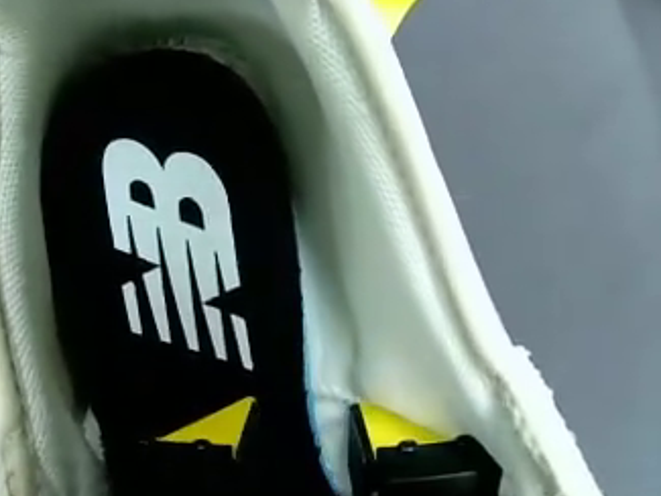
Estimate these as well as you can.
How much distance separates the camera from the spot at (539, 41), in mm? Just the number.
165

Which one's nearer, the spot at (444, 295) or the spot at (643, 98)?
spot at (444, 295)

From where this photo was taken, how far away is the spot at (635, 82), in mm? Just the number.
181

